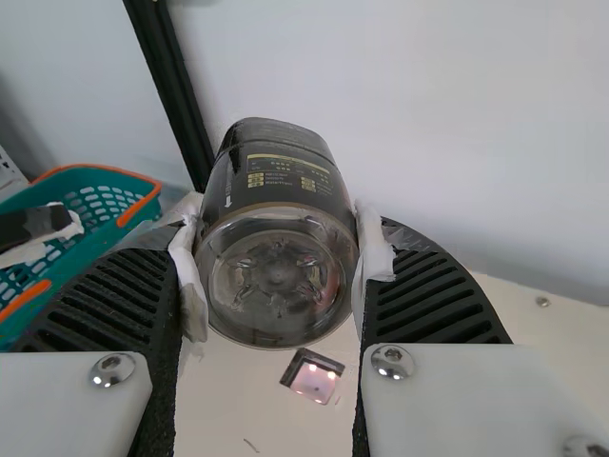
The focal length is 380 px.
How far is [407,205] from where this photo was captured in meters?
0.551

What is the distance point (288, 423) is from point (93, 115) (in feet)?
2.475

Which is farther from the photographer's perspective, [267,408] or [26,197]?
[26,197]

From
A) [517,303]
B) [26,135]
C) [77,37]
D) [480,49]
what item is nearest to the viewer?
[480,49]

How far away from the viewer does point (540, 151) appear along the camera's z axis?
414mm

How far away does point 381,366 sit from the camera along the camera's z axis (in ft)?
0.211

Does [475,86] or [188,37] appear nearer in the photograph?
[475,86]

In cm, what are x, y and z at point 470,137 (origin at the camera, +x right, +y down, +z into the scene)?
(19.7, -10.7, 44.2)

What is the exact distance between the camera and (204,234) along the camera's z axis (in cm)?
10.8

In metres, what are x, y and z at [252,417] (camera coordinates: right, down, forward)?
(-0.058, 0.208, 0.407)

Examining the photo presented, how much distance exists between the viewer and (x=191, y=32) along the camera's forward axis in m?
0.539

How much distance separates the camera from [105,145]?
87.0 centimetres

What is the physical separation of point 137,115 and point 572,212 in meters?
0.739

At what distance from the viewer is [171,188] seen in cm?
80.7

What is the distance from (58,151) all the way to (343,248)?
45.69 inches

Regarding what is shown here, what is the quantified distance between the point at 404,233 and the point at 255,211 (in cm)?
4.3

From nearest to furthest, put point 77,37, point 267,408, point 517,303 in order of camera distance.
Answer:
point 267,408 < point 517,303 < point 77,37

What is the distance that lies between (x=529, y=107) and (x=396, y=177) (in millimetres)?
186

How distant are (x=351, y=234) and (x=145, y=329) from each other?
62 mm

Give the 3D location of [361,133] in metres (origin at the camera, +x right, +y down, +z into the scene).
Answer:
(0.077, -0.129, 0.513)

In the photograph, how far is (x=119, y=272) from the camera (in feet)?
0.298

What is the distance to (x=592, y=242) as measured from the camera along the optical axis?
1.482 feet
